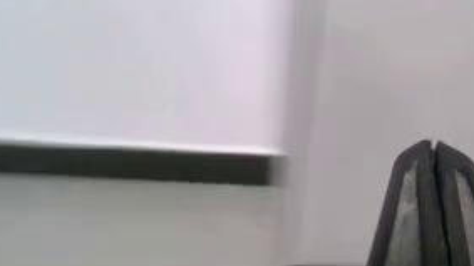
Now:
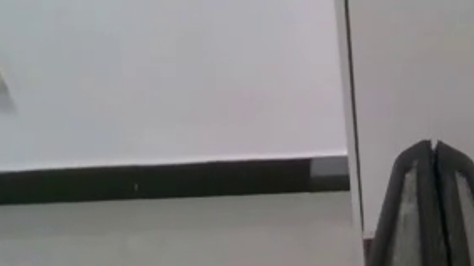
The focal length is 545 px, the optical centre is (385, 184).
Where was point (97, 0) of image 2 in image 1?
out of view
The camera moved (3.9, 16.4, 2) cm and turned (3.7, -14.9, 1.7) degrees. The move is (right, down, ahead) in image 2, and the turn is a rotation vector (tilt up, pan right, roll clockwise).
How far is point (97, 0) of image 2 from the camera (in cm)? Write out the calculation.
In image 1: out of view, so can't triangulate
Depth ≈ 60.9 cm
